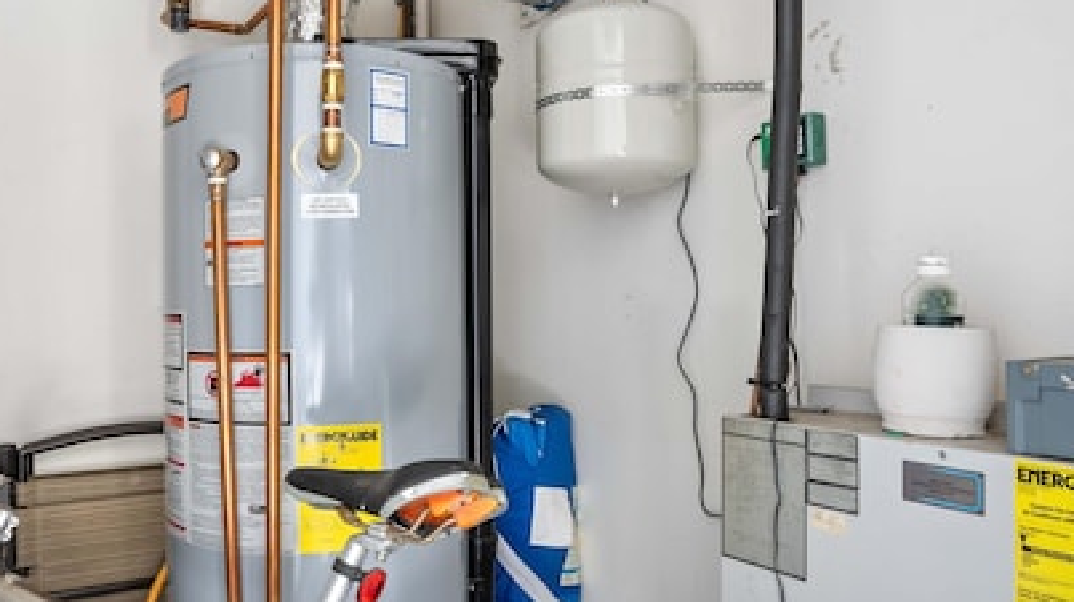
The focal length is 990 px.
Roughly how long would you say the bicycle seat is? 0.230 meters.
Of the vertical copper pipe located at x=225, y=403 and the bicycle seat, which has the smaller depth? The bicycle seat.
